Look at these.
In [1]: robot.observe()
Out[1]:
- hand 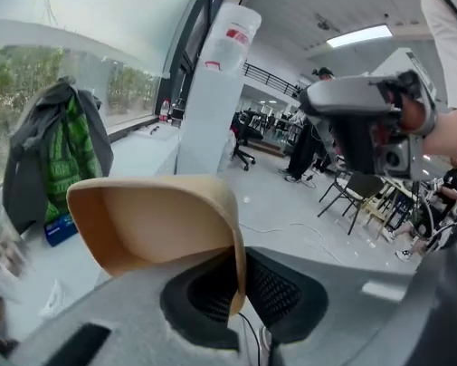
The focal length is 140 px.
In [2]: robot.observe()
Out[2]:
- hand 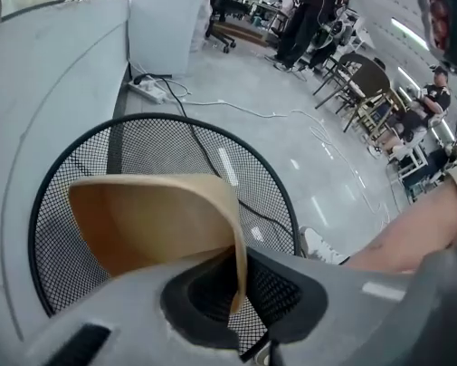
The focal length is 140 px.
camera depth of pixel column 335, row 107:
1412 mm
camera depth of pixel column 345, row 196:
602 mm
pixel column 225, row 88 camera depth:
689 mm
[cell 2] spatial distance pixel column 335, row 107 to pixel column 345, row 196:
1591 mm
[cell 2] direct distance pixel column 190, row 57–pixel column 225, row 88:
488 mm
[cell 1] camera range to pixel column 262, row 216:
1059 mm
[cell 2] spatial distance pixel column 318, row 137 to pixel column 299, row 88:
869 mm
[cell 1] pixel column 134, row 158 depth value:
497 mm
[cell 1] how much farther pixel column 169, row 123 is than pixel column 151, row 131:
369 mm
